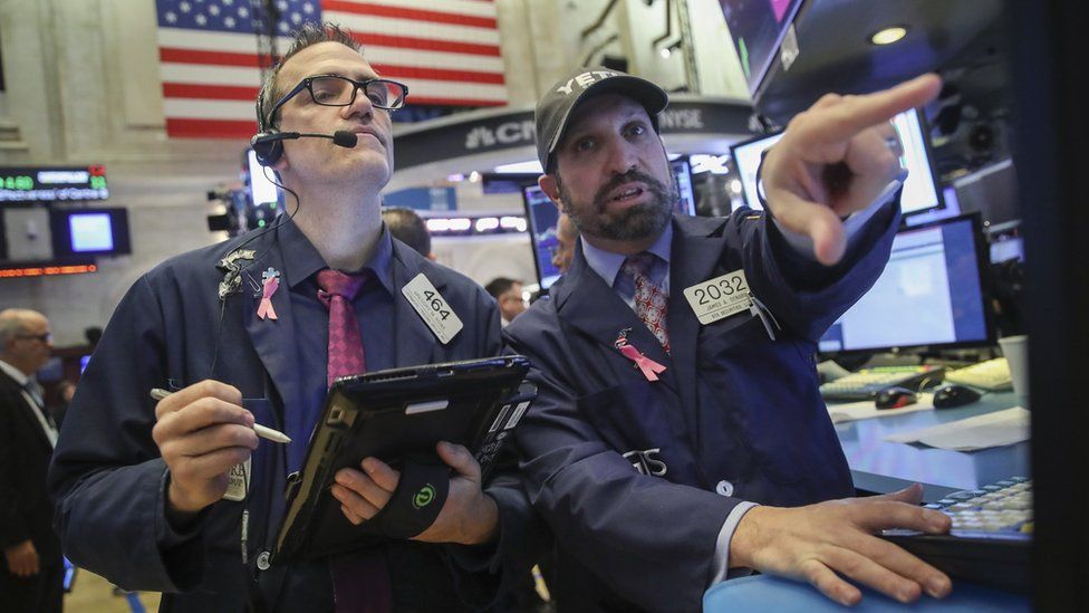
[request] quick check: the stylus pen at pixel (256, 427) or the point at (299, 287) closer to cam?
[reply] The stylus pen at pixel (256, 427)
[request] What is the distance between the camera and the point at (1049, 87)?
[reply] 16.7 in
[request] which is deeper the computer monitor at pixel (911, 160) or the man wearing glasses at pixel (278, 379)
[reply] The computer monitor
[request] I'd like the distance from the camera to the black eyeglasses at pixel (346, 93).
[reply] 48.5 in
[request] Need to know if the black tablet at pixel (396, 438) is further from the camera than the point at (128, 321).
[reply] No
